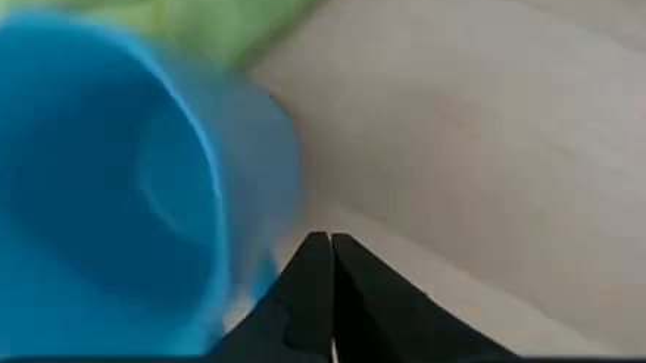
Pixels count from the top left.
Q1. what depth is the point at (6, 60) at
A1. Close to 0.113 meters.

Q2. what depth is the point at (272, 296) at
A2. Close to 0.074 meters.

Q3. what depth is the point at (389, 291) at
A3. Close to 0.077 meters.

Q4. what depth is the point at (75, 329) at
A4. Close to 0.131 meters.

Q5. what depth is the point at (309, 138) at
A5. Close to 0.183 meters.

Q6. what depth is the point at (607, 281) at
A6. Close to 0.170 meters.

